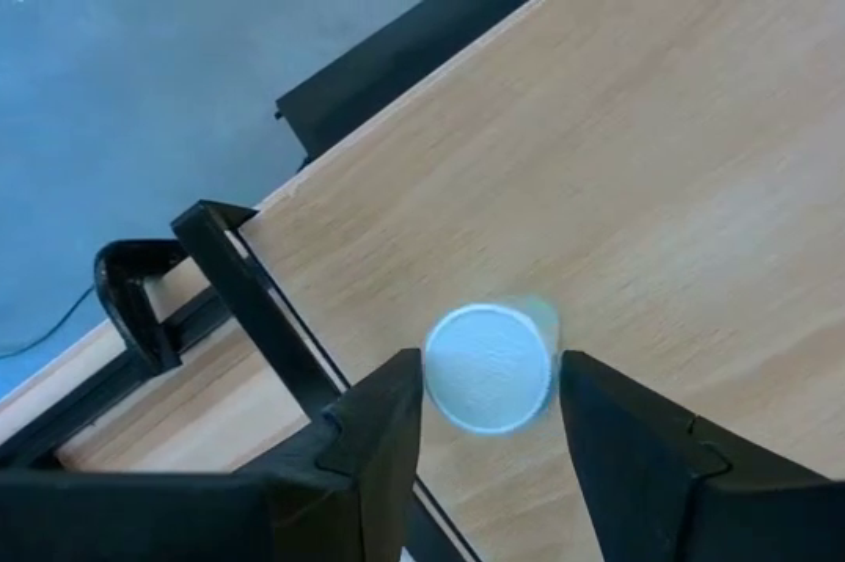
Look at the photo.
The z-distance from the camera to the white cap is 10.1 centimeters.
The end effector points straight at the white cap after shifting 0.3 centimeters left and 1.1 centimeters up.
